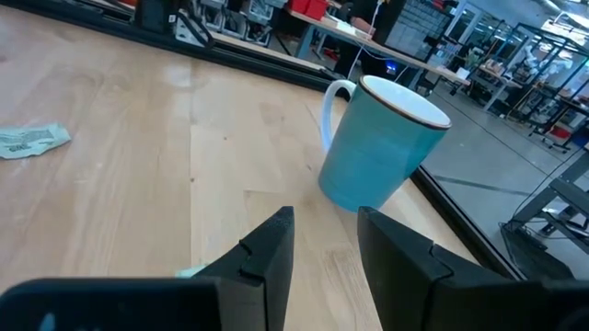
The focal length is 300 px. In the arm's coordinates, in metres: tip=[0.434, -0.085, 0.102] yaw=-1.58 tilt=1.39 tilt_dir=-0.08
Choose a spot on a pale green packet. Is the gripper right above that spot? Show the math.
Pale green packet: pixel (25, 142)
Where the gripper would land: below the picture
Gap right in the picture ≈ -0.192 m
Gap up in the picture ≈ 0.116 m
Picture right, in the arm's axes = (cos(yaw), sin(yaw)) = (cos(-1.58), sin(-1.58)) = (-0.009, -1.000)
Picture up, in the arm's axes = (-sin(yaw), cos(yaw)) = (1.000, -0.009)
Move = gap right * picture right + gap up * picture up = -0.192 * (-0.009, -1.000) + 0.116 * (1.000, -0.009) = (0.118, 0.191) m
Target = tip + move = (0.434, -0.085) + (0.118, 0.191) = (0.552, 0.106) m
Distance to move = sqrt(0.118^2 + 0.191^2) = 0.225 m
Lined up (within 0.02 m)? 0.225 >= 0.02, so no
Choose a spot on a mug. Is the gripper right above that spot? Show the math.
Mug: pixel (393, 127)
Where the gripper would land: below the picture
Gap right in the picture ≈ 0.078 m
Gap up in the picture ≈ 0.146 m
Picture right, in the arm's axes = (cos(yaw), sin(yaw)) = (cos(-1.58), sin(-1.58)) = (-0.009, -1.000)
Picture up, in the arm's axes = (-sin(yaw), cos(yaw)) = (1.000, -0.009)
Move = gap right * picture right + gap up * picture up = 0.078 * (-0.009, -1.000) + 0.146 * (1.000, -0.009) = (0.145, -0.079) m
Target = tip + move = (0.434, -0.085) + (0.145, -0.079) = (0.579, -0.164) m
Distance to move = sqrt(0.145^2 + (-0.079)^2) = 0.165 m
Lined up (within 0.02 m)? 0.165 >= 0.02, so no
